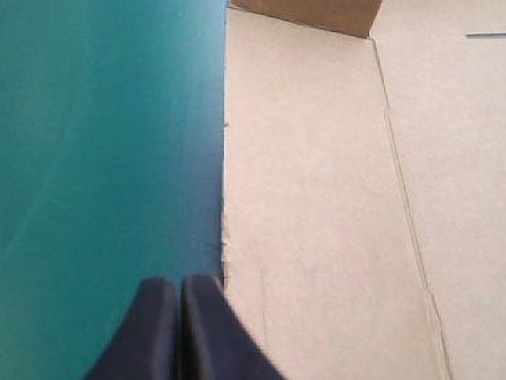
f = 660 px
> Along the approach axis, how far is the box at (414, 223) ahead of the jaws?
220 millimeters
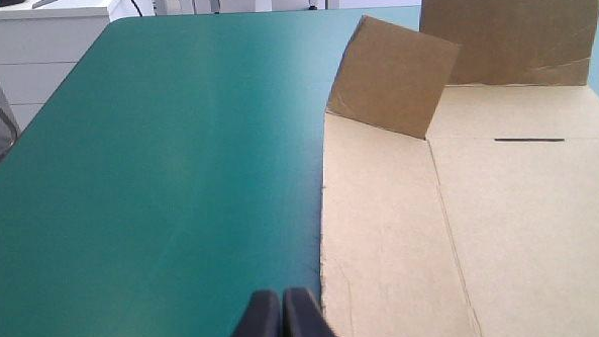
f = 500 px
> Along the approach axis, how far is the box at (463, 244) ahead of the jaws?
224 millimeters
